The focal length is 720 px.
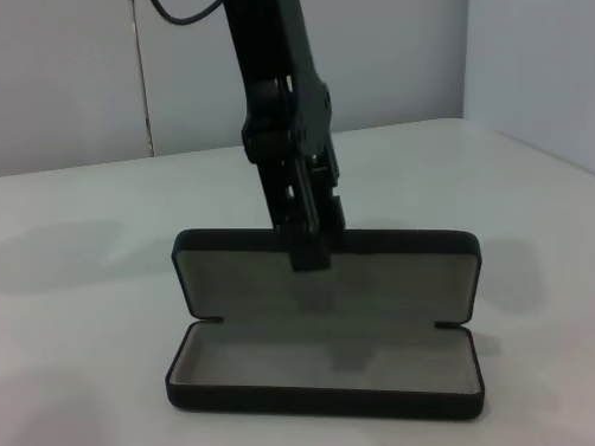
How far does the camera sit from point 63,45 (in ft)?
2.367

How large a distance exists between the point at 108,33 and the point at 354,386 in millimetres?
496

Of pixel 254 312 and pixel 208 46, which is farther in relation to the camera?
pixel 208 46

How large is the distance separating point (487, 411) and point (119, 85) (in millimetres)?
533

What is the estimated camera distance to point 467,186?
2.307ft

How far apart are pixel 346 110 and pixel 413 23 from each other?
0.414ft

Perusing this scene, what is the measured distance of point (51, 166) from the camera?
76.6cm

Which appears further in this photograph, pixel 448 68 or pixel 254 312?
pixel 448 68

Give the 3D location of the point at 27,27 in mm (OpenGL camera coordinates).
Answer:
(-264, 192, -702)

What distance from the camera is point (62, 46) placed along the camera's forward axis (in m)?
0.721

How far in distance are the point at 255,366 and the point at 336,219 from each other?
9.8 centimetres

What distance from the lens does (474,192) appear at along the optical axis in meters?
0.689

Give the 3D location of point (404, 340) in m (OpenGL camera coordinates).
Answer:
(0.064, -0.070, -0.429)

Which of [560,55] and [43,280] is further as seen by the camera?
[560,55]

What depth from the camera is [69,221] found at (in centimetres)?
63.0

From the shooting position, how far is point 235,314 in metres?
0.433

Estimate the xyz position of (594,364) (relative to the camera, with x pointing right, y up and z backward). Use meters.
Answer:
(0.172, -0.083, -0.427)

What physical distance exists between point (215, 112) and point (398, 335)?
0.454 m

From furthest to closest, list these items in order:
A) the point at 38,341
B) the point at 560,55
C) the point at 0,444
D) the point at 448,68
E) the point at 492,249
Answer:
the point at 448,68 → the point at 560,55 → the point at 492,249 → the point at 38,341 → the point at 0,444

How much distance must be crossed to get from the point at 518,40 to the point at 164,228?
430mm

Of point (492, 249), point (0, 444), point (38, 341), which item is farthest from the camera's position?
point (492, 249)

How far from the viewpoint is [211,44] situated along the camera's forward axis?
0.777 metres

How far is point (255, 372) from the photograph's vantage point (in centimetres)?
40.5
